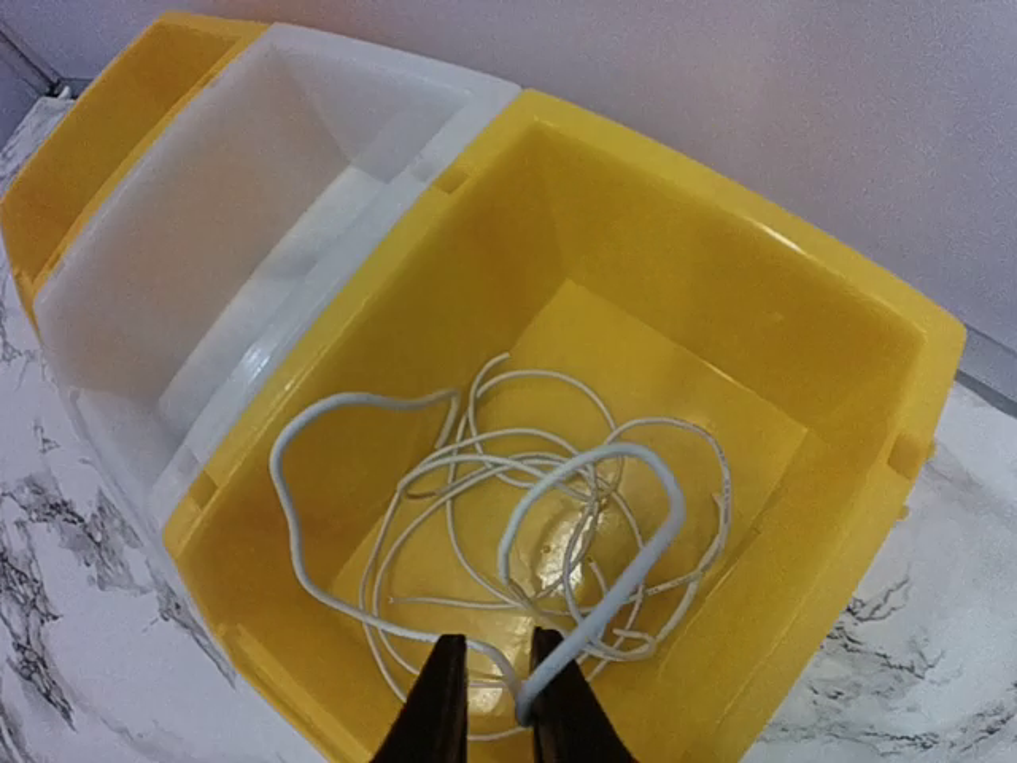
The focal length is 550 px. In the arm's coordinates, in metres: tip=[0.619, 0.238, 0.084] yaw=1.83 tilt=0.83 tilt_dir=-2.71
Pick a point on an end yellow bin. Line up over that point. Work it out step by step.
End yellow bin: at (827, 414)
Where the gripper would land: (540, 625)
Gap right in the image ~ 0.088 m
Gap up in the image ~ 0.054 m
Image right, in the arm's axes = (cos(yaw), sin(yaw)) = (cos(1.83), sin(1.83)) = (-0.256, 0.967)
Image up, in the arm's axes = (-sin(yaw), cos(yaw)) = (-0.967, -0.256)
Move = gap right * image right + gap up * image up = 0.088 * (-0.256, 0.967) + 0.054 * (-0.967, -0.256) = (-0.075, 0.071) m
New position = tip + move = (0.619, 0.238) + (-0.075, 0.071) = (0.544, 0.309) m
Distance to move = sqrt((-0.075)**2 + 0.071**2) = 0.103 m
Lined up before moving (within 0.02 m)? 0.103 >= 0.02, so no
